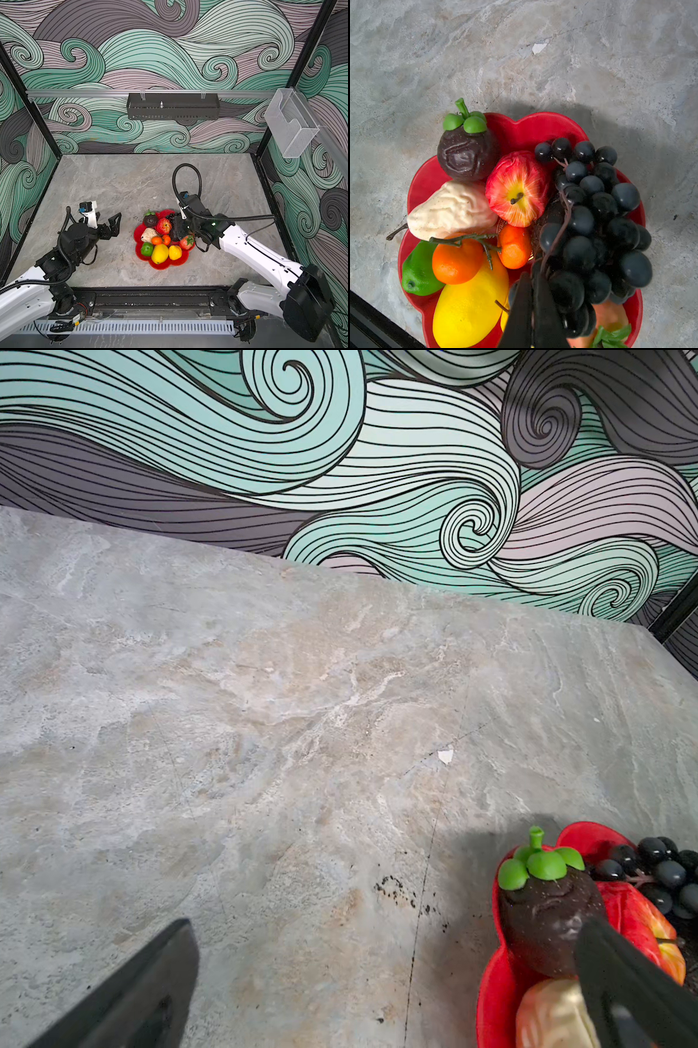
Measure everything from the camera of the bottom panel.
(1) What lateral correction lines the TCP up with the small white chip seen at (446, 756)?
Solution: 2.4 inches to the right to line up with the small white chip seen at (446, 756).
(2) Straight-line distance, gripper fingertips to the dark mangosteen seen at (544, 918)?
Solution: Something like 6.4 inches.
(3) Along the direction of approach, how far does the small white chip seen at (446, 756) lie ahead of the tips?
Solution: The small white chip seen at (446, 756) is 10.2 inches ahead.
